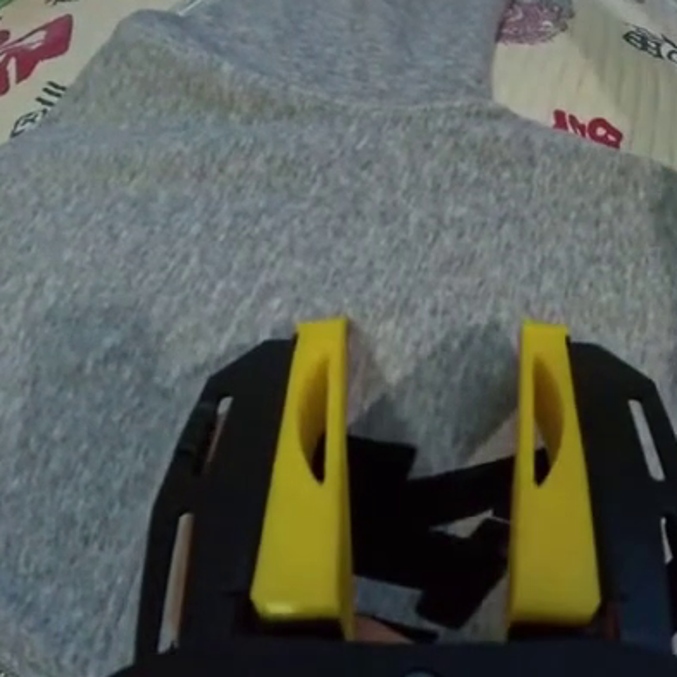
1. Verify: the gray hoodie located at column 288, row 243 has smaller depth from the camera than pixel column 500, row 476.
Nope.
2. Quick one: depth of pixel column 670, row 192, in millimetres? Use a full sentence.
Looking through the camera, pixel column 670, row 192 is about 313 mm away.
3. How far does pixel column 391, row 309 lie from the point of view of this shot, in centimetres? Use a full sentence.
Pixel column 391, row 309 has a depth from the camera of 28.9 cm.
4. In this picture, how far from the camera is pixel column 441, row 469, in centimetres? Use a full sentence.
The range from the camera to pixel column 441, row 469 is 25.0 cm.
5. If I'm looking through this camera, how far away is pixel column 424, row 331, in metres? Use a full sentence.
From the viewpoint of this photo, pixel column 424, row 331 is 0.281 m away.
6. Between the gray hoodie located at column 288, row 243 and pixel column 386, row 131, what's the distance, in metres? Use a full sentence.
The distance from the gray hoodie located at column 288, row 243 to pixel column 386, row 131 is 0.128 m.
